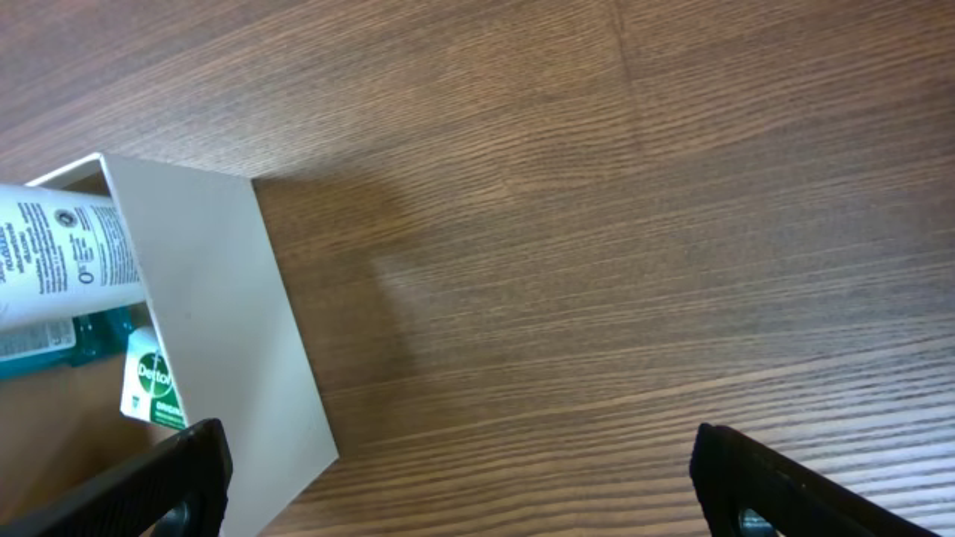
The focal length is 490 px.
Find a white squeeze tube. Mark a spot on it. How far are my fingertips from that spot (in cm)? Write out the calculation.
Where the fingertips would meet: at (472, 444), depth ~ 9.5 cm
White squeeze tube: at (67, 266), depth ~ 19.6 cm
Ahead = object depth - fingertip depth = 19.6 - 9.5 = 10.1 cm
Right of the fingertips ~ -16.6 cm
Down from the fingertips ~ -3.5 cm
Straight-line distance = sqrt(ahead**2 + right**2 + down**2) = sqrt(10.1**2 + (-16.6)**2 + (-3.5)**2) = 19.7 cm
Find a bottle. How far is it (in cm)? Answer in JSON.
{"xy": [78, 340], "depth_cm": 29.2}
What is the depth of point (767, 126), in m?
0.245
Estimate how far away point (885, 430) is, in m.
0.243
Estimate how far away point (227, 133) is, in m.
0.307
